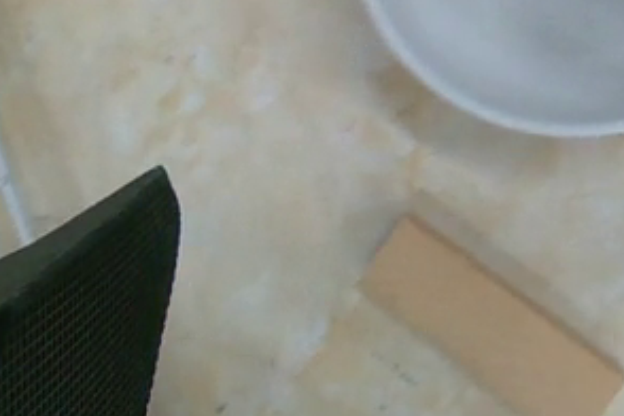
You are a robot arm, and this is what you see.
> Is the small wooden block at (434, 287) too wide to go between the gripper's fingers at their full opening of 0.01 m? (yes/no)
Yes
> Should the small wooden block at (434, 287) be slid right or left to be centred horizontally, assuming the camera doesn't move?
Left
